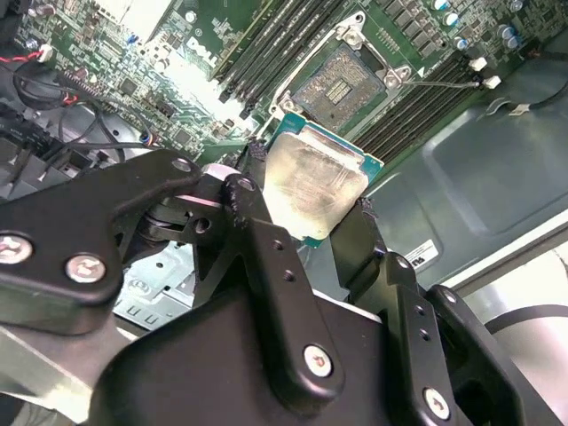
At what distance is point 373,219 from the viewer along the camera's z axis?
0.469ft

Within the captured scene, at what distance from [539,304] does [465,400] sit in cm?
31.1

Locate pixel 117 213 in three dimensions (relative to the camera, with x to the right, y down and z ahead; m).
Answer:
(-0.035, 0.000, 0.076)

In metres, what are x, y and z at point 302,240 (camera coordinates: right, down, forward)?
(0.009, 0.013, 0.161)

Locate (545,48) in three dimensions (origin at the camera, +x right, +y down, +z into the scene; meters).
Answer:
(0.198, -0.123, 0.262)

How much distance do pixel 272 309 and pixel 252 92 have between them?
250 millimetres

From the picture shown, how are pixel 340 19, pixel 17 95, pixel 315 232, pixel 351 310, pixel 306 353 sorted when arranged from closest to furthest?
1. pixel 306 353
2. pixel 351 310
3. pixel 315 232
4. pixel 340 19
5. pixel 17 95

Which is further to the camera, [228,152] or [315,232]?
[228,152]

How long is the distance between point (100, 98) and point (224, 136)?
0.350ft

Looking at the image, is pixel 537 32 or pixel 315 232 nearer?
pixel 315 232

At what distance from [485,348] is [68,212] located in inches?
4.19

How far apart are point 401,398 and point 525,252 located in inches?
6.50

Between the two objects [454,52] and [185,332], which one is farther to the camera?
[454,52]

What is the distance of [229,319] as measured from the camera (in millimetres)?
70

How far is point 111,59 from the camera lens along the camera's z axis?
0.277 metres

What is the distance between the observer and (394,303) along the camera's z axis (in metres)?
0.095

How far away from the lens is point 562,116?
22.4 centimetres

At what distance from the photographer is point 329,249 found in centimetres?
33.7

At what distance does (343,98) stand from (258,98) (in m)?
0.070

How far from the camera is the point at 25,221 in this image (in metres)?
0.062

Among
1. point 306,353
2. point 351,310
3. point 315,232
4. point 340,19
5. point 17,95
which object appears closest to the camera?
point 306,353

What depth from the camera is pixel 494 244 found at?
20.1 cm

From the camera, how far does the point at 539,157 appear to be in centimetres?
22.0
